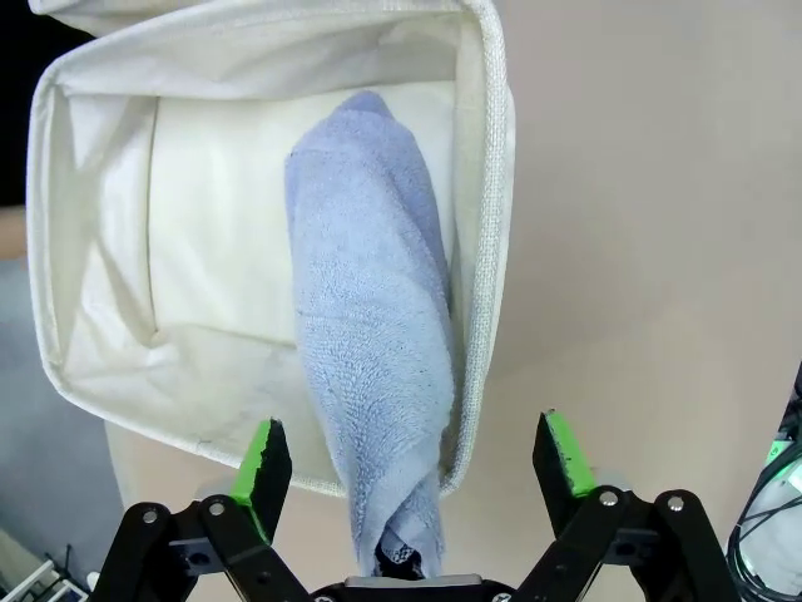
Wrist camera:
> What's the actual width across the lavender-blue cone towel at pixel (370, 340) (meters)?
Around 0.059 meters.
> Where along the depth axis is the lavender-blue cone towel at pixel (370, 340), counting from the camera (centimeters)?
Around 16.1 centimeters.
